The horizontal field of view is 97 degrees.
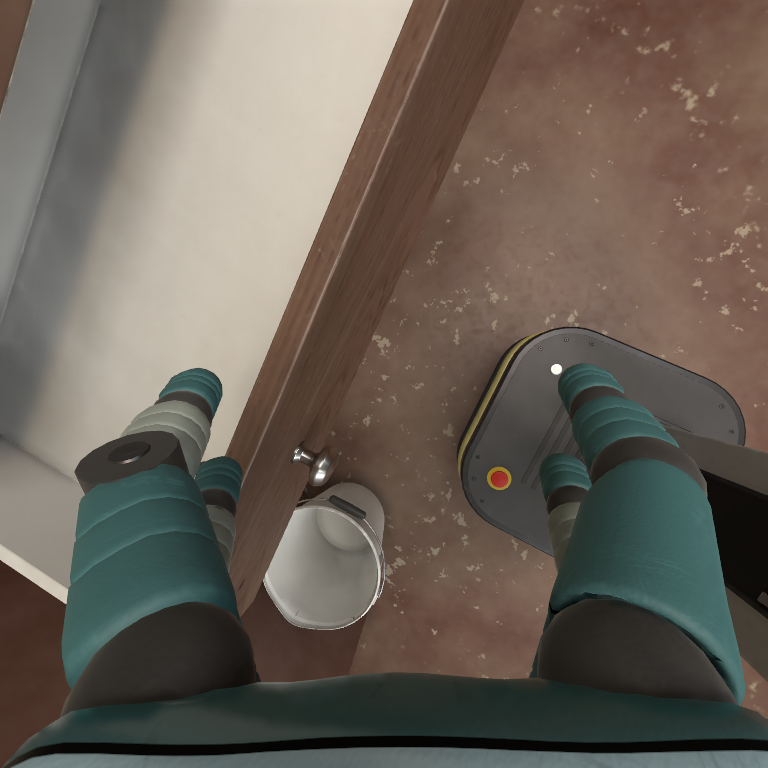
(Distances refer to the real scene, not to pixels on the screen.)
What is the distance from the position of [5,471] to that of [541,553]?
1.06 metres

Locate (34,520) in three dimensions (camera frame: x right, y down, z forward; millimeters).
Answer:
(-314, 123, 306)

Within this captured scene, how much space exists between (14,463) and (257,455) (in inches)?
13.77

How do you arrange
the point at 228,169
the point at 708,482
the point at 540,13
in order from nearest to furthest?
1. the point at 228,169
2. the point at 708,482
3. the point at 540,13

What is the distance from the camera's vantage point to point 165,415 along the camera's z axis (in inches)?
3.31

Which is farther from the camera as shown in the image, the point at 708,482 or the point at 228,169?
the point at 708,482

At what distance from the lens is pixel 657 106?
2.694 ft

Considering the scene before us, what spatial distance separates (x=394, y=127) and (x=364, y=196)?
0.04 meters

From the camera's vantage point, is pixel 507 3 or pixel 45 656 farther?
pixel 45 656

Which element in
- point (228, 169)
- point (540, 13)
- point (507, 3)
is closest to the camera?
point (507, 3)

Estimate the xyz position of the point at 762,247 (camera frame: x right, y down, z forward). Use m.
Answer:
(0.889, -0.320, 0.799)

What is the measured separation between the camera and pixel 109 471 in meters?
0.06

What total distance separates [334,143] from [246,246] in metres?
0.12

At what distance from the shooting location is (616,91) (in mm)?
835

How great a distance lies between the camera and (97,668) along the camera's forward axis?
3.5 centimetres

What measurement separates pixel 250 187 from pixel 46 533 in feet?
1.18

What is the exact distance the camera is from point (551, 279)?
2.889ft

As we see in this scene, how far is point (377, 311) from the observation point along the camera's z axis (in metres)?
0.31

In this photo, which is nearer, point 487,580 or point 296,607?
point 296,607

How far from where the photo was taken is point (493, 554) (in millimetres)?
940

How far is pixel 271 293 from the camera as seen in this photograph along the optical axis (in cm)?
32.1

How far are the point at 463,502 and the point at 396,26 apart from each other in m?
0.94

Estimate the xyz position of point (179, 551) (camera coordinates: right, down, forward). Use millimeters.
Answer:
(-29, 24, 48)
